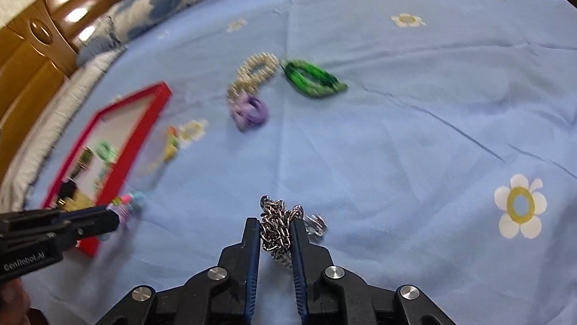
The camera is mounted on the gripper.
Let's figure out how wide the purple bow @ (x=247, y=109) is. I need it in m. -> 0.036 m
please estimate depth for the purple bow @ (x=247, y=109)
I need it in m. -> 0.247 m
